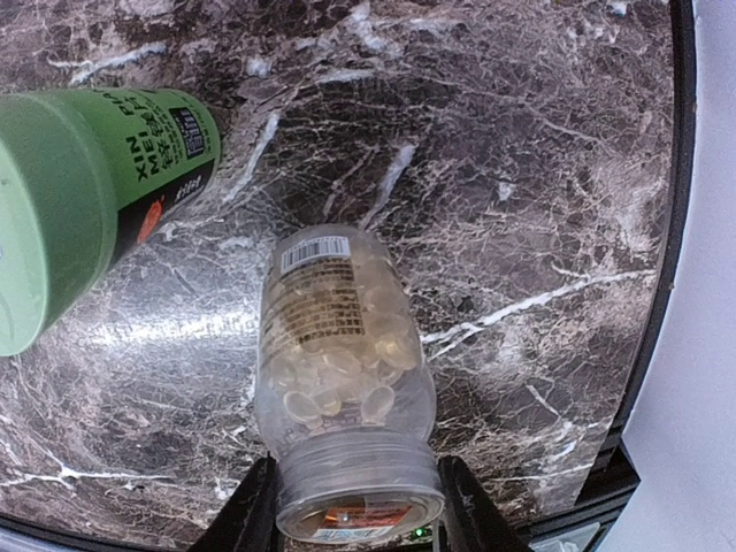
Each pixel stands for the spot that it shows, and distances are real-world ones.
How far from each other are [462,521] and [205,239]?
0.14m

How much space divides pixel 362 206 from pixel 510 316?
0.298ft

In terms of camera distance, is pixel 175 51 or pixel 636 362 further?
pixel 636 362

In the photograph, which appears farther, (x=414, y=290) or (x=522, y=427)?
(x=522, y=427)

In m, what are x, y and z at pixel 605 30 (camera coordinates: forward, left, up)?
(0.125, -0.108, 0.107)

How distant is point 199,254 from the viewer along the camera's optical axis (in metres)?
0.16

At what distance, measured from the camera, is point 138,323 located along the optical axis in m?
0.17

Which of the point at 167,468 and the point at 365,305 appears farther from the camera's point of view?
the point at 167,468

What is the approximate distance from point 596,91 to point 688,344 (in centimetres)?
21.6

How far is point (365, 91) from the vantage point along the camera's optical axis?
0.448 feet

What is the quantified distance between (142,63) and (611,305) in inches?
9.94

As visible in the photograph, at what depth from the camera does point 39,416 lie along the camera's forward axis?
0.20m

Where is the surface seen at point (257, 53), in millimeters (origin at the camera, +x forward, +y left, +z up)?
(128, 37, 83)

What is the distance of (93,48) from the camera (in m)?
0.12

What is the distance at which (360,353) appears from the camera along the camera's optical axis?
0.10m

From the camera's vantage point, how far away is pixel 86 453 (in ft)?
0.71

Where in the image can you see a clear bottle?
(334, 345)

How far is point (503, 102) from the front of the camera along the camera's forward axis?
0.14m
